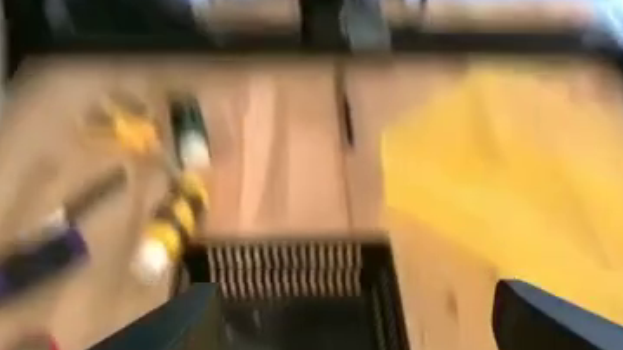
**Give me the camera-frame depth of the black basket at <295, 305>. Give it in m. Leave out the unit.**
0.429

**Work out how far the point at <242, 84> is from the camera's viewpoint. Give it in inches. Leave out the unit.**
26.2

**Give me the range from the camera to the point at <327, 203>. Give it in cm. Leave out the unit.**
51.9

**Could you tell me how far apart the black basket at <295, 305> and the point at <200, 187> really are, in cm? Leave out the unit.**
13.8

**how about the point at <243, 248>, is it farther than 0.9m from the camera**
no

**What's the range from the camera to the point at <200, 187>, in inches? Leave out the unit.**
19.4

